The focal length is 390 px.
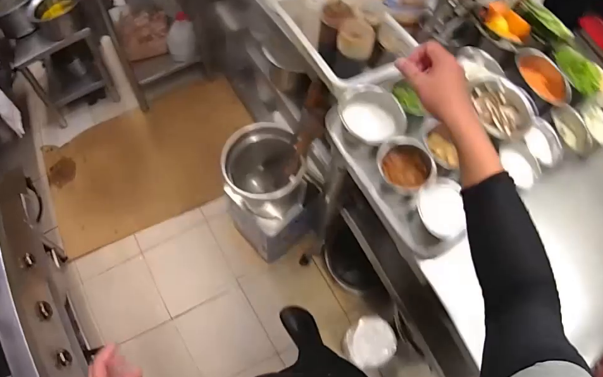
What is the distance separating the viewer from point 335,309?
1.47m

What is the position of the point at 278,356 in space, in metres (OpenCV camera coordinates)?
(-0.081, 0.641, 1.392)

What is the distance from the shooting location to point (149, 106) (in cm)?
183.6

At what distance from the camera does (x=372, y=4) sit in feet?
2.44

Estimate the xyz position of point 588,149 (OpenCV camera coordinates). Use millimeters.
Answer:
(692, -100, 751)

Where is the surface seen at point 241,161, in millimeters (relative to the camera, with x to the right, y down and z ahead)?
(-173, -77, 1122)

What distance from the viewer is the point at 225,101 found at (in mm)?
1905

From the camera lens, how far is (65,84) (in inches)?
72.20

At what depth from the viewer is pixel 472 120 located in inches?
17.58

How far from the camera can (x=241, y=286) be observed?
1483 millimetres

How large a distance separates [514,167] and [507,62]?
0.34 meters

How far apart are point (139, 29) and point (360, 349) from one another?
1.74m

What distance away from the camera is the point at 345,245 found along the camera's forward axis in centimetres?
153.1

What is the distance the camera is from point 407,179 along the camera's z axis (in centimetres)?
68.7
